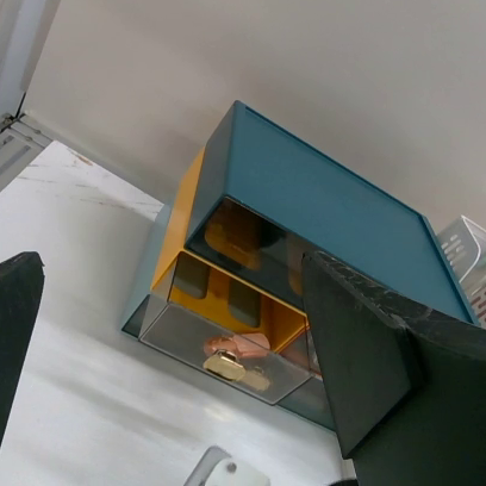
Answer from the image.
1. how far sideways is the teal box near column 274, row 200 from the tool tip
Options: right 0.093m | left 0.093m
right 0.093m
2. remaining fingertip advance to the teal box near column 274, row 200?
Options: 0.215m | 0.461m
0.215m
